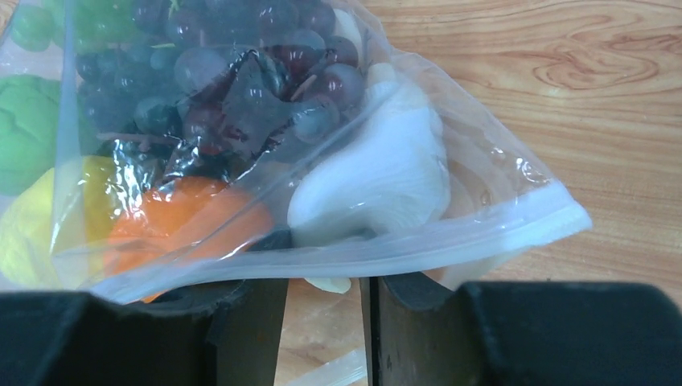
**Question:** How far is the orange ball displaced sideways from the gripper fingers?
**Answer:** Left by 2.3 inches.

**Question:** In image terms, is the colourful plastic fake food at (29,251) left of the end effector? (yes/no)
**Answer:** Yes.

